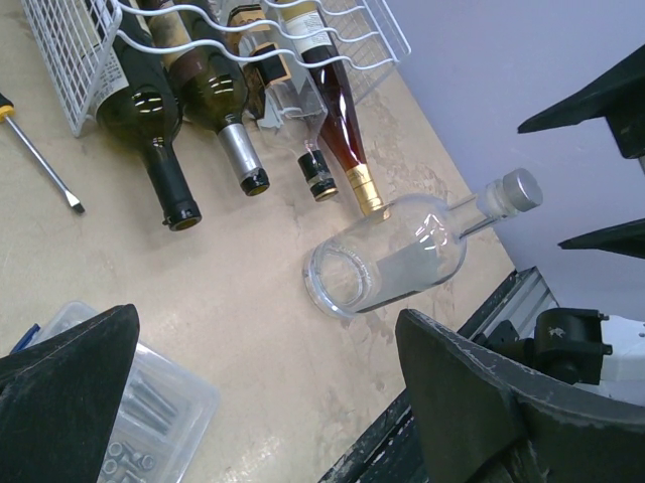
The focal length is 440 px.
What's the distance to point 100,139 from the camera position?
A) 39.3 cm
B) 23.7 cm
A) 39.3 cm
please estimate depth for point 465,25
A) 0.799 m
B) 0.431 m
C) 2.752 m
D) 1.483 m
A) 0.799 m
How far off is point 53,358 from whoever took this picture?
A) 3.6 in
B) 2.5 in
A) 3.6 in
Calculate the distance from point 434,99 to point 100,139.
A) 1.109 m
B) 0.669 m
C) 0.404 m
B) 0.669 m
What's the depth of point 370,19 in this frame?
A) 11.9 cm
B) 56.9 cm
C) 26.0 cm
B) 56.9 cm
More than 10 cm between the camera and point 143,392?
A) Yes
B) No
A) Yes
